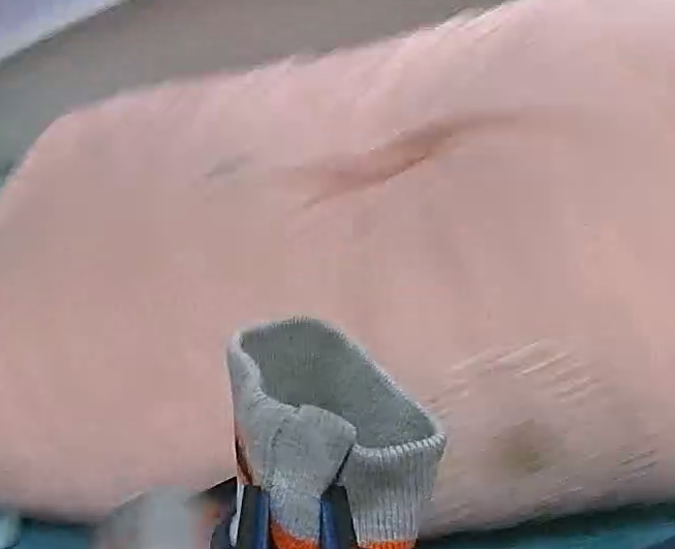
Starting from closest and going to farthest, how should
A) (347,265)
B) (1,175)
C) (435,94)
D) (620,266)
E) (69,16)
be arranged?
(620,266) < (347,265) < (435,94) < (69,16) < (1,175)

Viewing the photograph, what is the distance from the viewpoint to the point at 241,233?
1.378 ft

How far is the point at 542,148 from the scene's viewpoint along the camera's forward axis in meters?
0.36

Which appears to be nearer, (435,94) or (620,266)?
(620,266)

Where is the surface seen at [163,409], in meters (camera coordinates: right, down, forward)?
(-0.109, 0.084, 0.386)

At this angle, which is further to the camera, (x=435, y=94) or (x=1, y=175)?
(x=1, y=175)

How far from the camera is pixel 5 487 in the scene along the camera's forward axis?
0.44 metres

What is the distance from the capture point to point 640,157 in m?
0.33

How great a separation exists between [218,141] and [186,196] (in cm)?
8.1

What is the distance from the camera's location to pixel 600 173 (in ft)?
1.10

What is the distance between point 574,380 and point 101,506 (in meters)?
0.33

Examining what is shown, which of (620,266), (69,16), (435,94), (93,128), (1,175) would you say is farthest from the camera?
(1,175)

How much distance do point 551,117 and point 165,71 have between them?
26.49 inches

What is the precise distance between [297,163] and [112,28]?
573 millimetres

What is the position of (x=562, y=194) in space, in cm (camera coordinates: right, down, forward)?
(12.5, -4.6, 34.0)

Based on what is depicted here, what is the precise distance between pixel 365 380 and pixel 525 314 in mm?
206

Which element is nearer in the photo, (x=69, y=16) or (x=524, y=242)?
(x=524, y=242)

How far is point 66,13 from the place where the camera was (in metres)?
0.86

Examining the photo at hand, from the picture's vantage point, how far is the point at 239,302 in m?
0.39

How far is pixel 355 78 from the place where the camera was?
580mm

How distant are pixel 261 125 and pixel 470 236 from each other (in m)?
0.24

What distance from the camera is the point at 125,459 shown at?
1.295ft

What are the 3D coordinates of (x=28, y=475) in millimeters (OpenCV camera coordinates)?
(-232, 147, 423)
